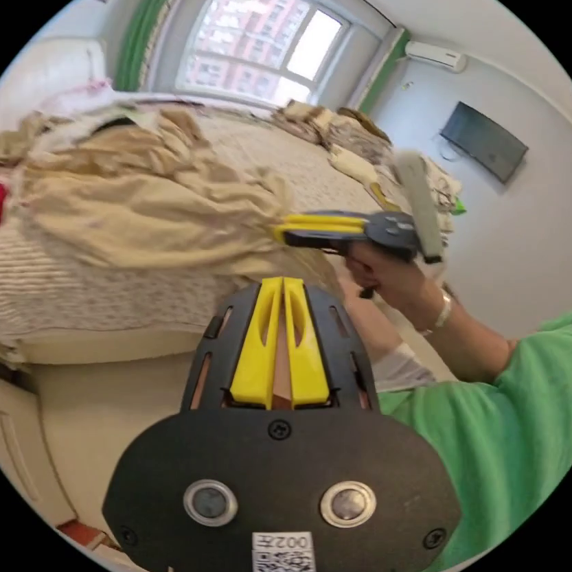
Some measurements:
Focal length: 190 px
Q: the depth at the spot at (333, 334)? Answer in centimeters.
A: ~8.3 centimeters.
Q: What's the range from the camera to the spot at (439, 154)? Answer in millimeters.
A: ~1503 millimeters.
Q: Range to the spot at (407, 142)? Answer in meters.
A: ~1.774 meters.
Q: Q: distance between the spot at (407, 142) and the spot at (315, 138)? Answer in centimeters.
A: ~189.0 centimeters.
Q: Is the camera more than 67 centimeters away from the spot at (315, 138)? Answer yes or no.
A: Yes.
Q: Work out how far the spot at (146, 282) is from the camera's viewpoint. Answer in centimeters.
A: ~24.0 centimeters.
